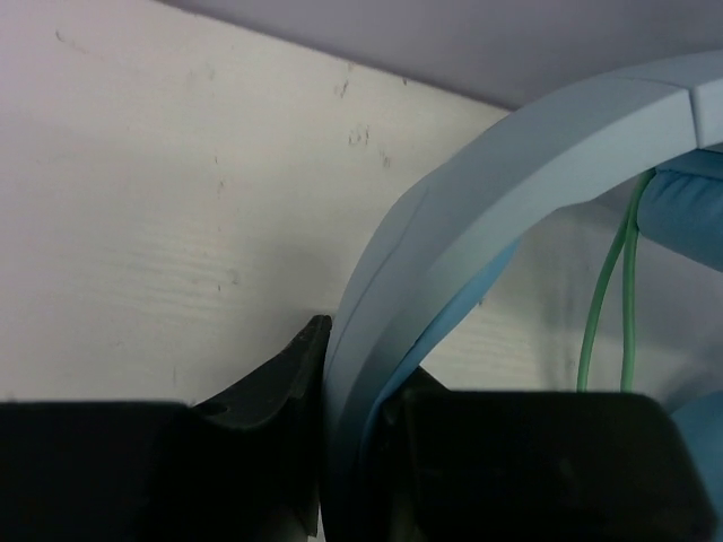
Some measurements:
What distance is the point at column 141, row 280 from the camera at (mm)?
Roughly 139mm
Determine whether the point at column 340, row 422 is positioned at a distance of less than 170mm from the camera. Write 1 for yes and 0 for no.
1
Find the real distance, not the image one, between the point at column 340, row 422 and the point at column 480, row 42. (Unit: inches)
Roughly 4.7in
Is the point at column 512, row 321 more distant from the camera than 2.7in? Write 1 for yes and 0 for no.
1
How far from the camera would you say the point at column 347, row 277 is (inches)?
Roughly 5.9in
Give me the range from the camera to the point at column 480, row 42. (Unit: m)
Roughly 0.135m
